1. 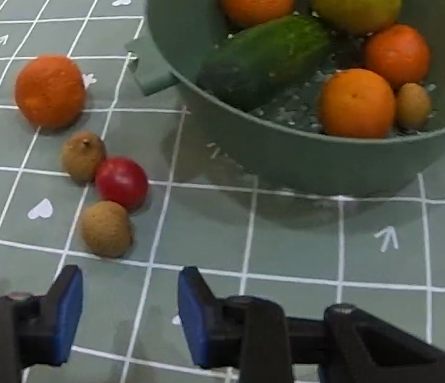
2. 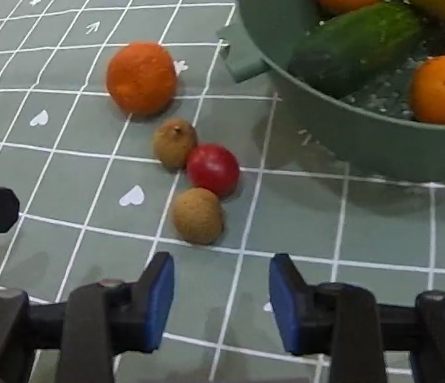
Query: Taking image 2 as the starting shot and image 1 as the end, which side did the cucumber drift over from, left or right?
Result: right
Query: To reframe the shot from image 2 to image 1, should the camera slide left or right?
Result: right
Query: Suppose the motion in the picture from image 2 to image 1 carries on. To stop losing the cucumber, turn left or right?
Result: left
